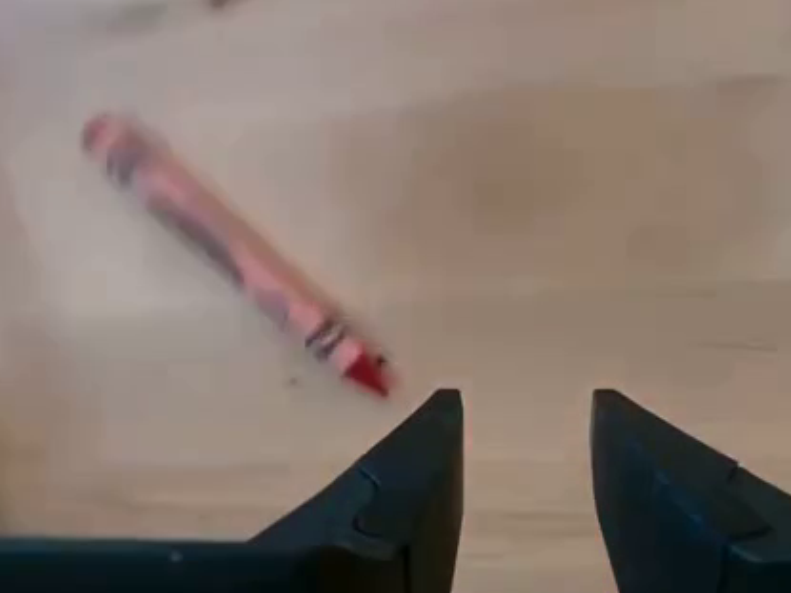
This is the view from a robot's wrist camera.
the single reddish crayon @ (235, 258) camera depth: 15.2 cm
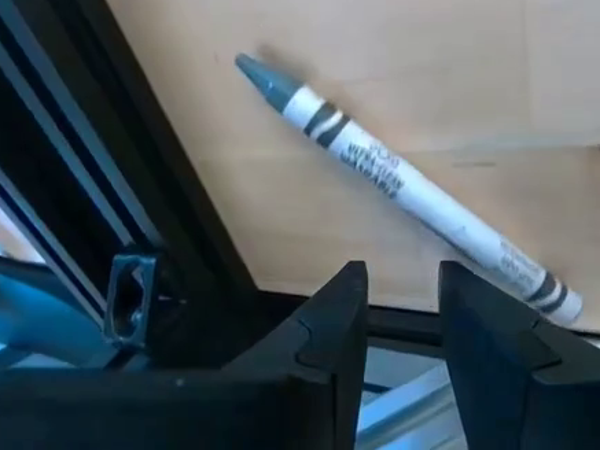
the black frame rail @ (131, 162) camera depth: 12.4 cm
